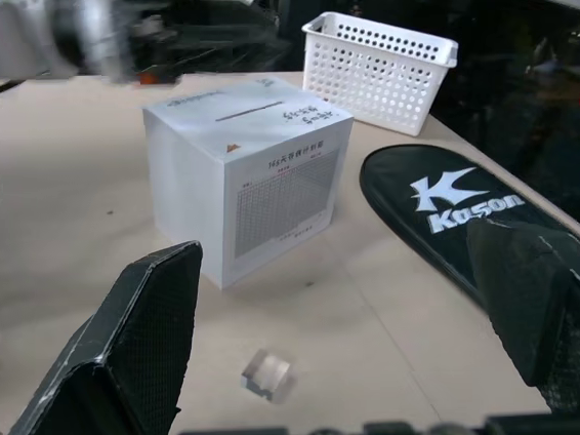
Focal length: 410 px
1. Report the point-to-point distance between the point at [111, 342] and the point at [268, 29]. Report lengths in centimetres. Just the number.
24.7
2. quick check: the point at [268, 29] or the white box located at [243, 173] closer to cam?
point at [268, 29]
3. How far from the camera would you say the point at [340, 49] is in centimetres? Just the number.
64.2
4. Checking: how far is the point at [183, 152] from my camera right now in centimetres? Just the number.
33.6
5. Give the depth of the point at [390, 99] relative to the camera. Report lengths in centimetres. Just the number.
64.4
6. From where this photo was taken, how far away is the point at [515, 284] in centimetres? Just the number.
8.0
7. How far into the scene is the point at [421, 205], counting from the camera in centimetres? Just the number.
50.1
